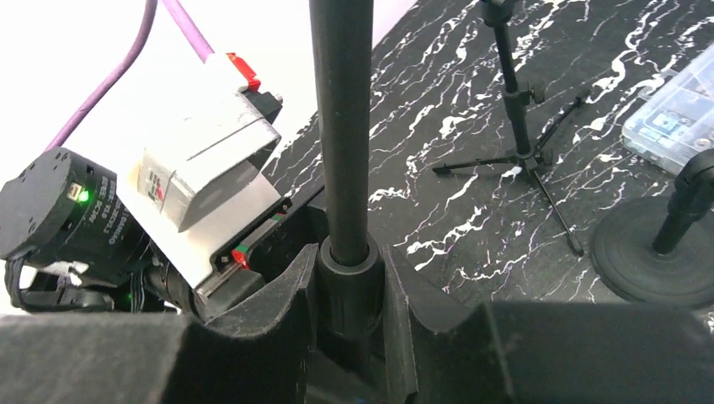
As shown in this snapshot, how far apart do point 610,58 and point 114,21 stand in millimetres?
666

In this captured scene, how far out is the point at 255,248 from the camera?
0.510ft

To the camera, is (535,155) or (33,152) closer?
(535,155)

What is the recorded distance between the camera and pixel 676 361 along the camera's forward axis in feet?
0.100

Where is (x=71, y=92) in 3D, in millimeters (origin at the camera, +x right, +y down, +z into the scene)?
(-410, -162, 516)

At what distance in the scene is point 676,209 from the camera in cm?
26.0

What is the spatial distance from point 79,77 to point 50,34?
0.188ft

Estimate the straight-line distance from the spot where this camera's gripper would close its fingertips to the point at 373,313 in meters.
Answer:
0.032

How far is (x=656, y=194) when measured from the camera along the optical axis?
1.253 feet

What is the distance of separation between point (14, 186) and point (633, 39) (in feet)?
2.054

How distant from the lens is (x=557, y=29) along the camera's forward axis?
1.710ft

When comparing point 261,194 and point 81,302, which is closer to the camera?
point 261,194

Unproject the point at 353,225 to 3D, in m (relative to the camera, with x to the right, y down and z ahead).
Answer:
(-0.001, 0.005, 0.098)

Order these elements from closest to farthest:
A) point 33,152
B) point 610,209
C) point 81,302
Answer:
1. point 81,302
2. point 610,209
3. point 33,152

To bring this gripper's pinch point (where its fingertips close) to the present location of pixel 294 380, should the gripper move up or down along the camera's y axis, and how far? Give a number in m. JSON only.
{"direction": "down", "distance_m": 0.017}

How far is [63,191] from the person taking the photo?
15.3 centimetres

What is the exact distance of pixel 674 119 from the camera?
365 millimetres

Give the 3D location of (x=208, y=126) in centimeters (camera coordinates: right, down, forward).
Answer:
(-5.2, -2.7, 12.6)

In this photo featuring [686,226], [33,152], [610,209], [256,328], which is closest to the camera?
[256,328]

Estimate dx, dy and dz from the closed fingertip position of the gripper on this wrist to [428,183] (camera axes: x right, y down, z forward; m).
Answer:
(0.102, -0.051, 0.371)

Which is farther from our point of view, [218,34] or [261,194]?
[218,34]

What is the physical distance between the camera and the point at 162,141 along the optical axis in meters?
0.123

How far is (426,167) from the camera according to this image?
0.533 meters

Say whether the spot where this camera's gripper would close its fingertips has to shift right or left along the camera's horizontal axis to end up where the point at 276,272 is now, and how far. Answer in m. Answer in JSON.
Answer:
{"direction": "left", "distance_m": 0.035}

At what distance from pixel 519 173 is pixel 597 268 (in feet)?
0.471

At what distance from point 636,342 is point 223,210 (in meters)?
0.155

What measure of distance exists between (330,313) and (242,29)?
1.987ft
